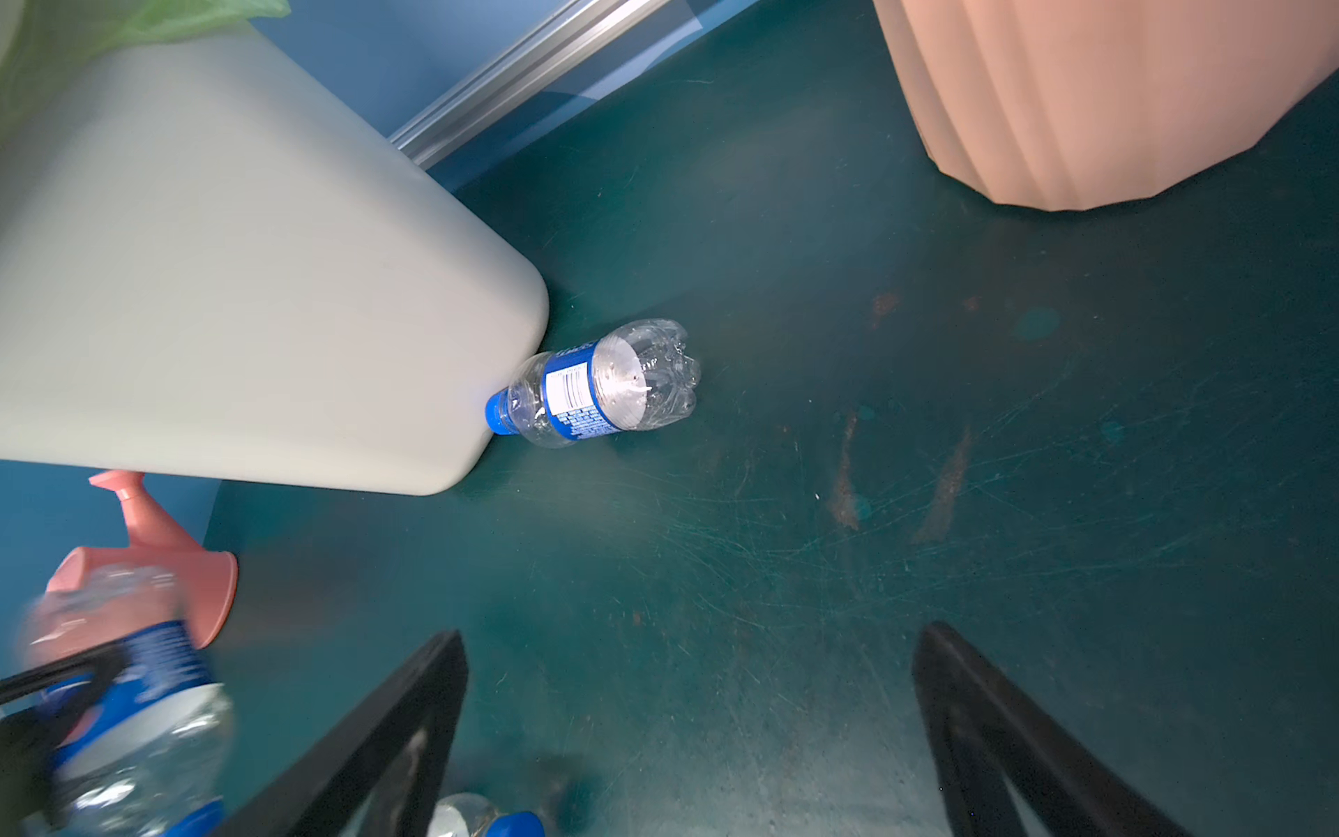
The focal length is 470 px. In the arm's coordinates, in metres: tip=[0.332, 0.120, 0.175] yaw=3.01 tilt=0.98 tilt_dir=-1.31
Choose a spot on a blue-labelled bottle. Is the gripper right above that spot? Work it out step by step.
Blue-labelled bottle: at (602, 388)
Going straight down, the gripper lands at: (837, 621)
Gap right in the image: about -0.104 m
Gap up in the image: about 0.114 m
Image right, in the arm's axes = (cos(yaw), sin(yaw)) = (cos(3.01), sin(3.01)) = (-0.991, 0.131)
Image up, in the arm's axes = (-sin(yaw), cos(yaw)) = (-0.131, -0.991)
Move = gap right * image right + gap up * image up = -0.104 * (-0.991, 0.131) + 0.114 * (-0.131, -0.991) = (0.088, -0.127) m
Target = tip + move = (0.332, 0.120) + (0.088, -0.127) = (0.420, -0.007) m
Distance to move = sqrt(0.088^2 + (-0.127)^2) = 0.155 m
Lined up (within 0.02 m)? 0.155 >= 0.02, so no
